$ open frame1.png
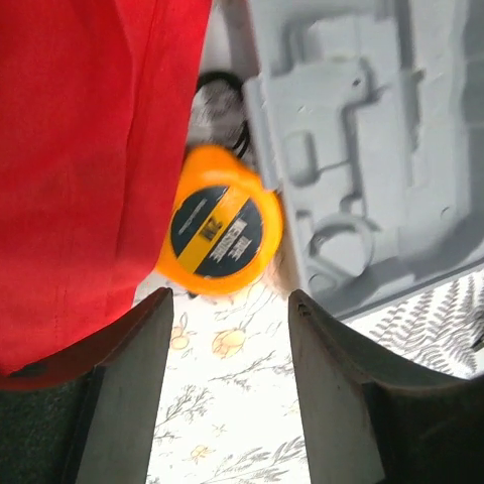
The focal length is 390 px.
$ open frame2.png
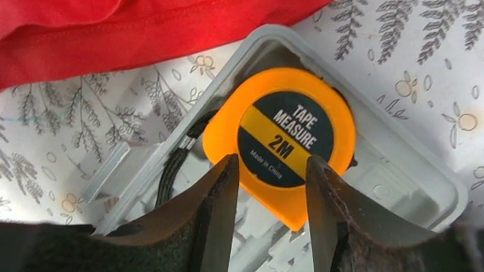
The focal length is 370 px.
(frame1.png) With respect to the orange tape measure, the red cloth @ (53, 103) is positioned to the left in the frame.
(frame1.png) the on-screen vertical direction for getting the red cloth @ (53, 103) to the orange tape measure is down
